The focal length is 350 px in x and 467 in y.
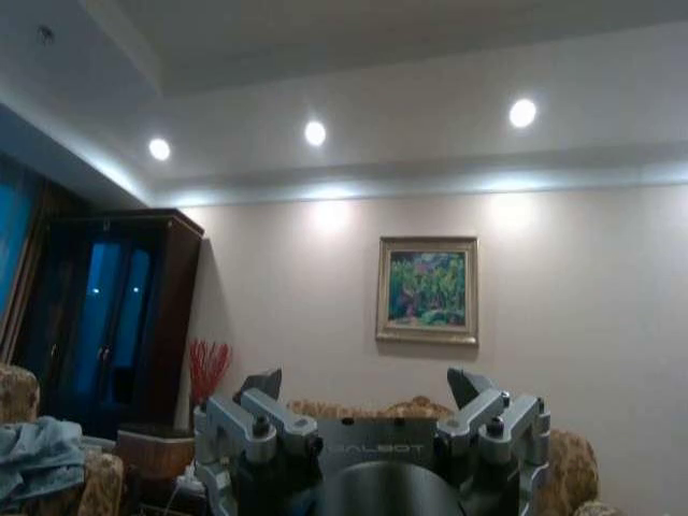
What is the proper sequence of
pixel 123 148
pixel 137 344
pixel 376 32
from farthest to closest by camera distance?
pixel 123 148
pixel 137 344
pixel 376 32

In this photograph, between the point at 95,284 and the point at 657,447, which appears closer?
the point at 657,447

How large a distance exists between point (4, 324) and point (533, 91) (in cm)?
452.5

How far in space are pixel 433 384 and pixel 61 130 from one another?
3270mm

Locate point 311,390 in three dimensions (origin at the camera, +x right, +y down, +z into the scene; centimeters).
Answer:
(-27.9, 75.6, 276.7)

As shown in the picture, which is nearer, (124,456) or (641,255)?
(124,456)

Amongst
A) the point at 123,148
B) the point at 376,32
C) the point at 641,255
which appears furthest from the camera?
the point at 123,148

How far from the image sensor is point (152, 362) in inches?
110.65

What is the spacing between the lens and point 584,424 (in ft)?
7.379

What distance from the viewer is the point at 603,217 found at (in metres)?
2.508

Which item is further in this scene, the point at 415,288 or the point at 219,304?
the point at 219,304

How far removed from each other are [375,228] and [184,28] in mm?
1734

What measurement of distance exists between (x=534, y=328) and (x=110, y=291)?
136.10 inches

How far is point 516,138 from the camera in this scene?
8.424 feet

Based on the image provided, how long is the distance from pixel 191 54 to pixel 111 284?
1.716 m

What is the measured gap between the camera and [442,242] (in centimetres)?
274.2

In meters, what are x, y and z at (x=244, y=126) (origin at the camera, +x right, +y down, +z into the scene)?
(-0.804, -0.816, 2.748)

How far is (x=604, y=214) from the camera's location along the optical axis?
2511 mm

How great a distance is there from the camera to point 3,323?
3.105 meters

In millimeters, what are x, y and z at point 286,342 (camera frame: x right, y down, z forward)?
(-501, 493, 2918)

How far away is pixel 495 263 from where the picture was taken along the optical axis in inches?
103.64

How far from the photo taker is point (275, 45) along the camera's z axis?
225.5 centimetres

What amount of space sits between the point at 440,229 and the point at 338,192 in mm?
925
